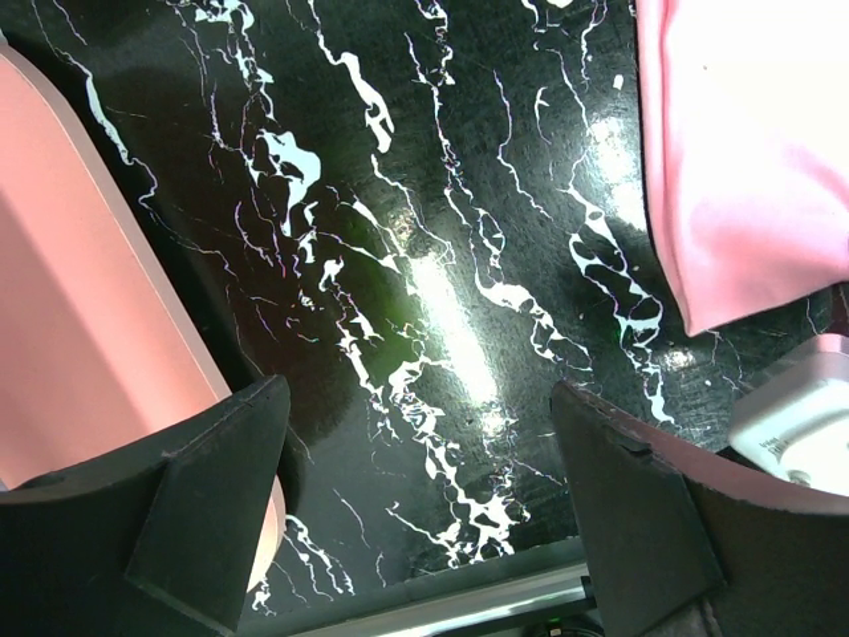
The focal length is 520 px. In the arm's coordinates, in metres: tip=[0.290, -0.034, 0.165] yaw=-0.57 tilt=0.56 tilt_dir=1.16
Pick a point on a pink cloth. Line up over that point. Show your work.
Pink cloth: at (744, 80)
Where the gripper would land: (450, 275)
Gap right in the image ≈ 0.138 m
Gap up in the image ≈ 0.102 m
Image right, in the arm's axes = (cos(yaw), sin(yaw)) = (cos(-0.57), sin(-0.57)) = (0.842, -0.540)
Image up, in the arm's axes = (-sin(yaw), cos(yaw)) = (0.540, 0.842)
Move = gap right × image right + gap up × image up = 0.138 × (0.842, -0.540) + 0.102 × (0.540, 0.842) = (0.171, 0.011) m
New position = tip + move = (0.290, -0.034) + (0.171, 0.011) = (0.461, -0.023) m
Distance to move = √(0.171² + 0.011²) = 0.171 m
Lined up before moving (within 0.02 m)? 0.171 ≥ 0.02, so no
